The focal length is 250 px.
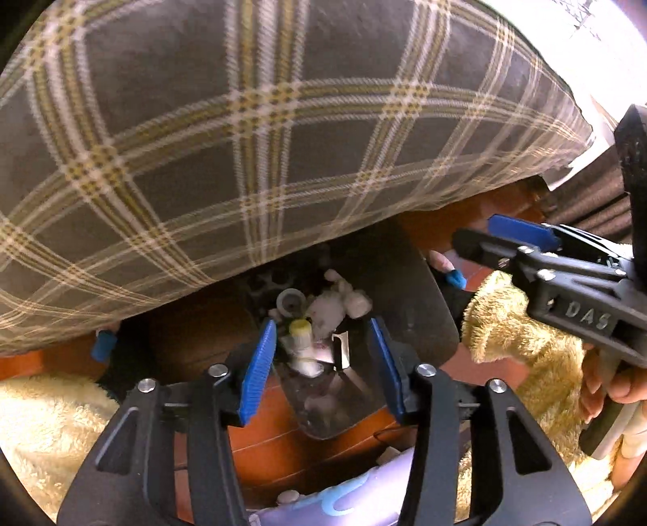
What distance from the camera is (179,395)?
0.063 metres

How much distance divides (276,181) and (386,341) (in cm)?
7.1

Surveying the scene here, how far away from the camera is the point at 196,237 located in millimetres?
78

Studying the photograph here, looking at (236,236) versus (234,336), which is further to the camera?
(234,336)

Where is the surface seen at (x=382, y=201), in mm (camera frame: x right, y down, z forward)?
(27, -28, 112)

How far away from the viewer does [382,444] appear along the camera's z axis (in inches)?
15.34

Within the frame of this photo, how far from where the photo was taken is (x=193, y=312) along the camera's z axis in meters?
0.388

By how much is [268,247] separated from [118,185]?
7.5 centimetres

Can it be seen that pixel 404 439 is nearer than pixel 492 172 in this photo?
No

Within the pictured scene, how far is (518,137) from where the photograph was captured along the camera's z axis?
96 millimetres

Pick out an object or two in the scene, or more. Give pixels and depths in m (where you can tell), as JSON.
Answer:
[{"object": "plaid bed cover", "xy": [259, 134], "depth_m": 0.049}, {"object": "yellow-capped bottle", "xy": [300, 338], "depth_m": 0.354}, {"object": "dark bin", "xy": [429, 308]}]

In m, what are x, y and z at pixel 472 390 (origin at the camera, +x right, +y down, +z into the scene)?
(0.050, 0.044, 0.065)

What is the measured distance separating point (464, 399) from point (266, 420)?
0.427 metres

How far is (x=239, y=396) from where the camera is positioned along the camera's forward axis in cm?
6.6

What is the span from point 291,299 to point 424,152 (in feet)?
1.108

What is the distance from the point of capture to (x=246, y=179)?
6.2 centimetres

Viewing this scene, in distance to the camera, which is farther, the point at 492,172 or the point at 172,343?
the point at 172,343

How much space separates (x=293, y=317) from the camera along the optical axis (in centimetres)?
37.7
